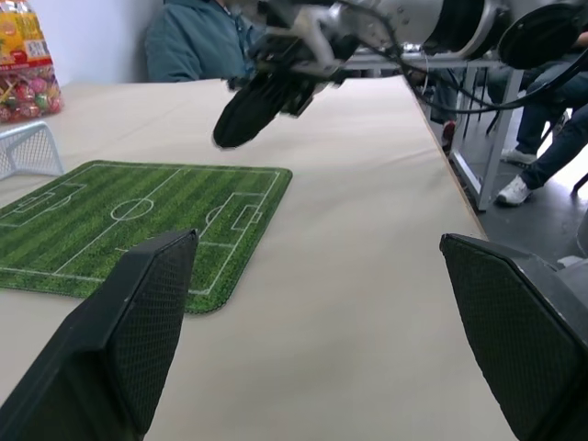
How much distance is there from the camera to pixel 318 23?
27.2 cm

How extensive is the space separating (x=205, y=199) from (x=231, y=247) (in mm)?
80

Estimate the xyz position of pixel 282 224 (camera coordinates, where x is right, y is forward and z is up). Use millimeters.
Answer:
(-8, 267, -2)

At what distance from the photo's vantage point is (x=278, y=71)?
286 mm

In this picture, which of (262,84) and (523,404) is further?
(262,84)

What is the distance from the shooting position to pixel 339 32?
0.290m

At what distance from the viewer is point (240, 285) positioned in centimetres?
21.0

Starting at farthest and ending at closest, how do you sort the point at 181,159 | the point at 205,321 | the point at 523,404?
1. the point at 181,159
2. the point at 205,321
3. the point at 523,404

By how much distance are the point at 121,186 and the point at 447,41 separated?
1.086ft

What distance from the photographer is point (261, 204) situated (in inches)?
11.55

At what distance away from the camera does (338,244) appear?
0.788 ft

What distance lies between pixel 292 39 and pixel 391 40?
0.094 meters

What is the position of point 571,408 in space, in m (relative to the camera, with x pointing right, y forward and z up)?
(0.046, 0.060, -0.031)

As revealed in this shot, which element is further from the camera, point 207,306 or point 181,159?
point 181,159

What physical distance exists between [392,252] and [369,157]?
0.172 meters

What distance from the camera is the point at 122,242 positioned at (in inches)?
10.15

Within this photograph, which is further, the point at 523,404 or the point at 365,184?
the point at 365,184

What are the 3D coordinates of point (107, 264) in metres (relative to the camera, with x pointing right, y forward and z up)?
(-0.122, 0.235, -0.027)

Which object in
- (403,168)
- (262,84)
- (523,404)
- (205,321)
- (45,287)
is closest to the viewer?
(523,404)

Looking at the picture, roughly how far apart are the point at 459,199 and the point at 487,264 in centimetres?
22.8

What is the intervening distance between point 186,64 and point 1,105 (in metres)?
0.614

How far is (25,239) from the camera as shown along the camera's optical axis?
268 millimetres

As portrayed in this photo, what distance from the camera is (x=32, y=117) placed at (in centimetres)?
66.0
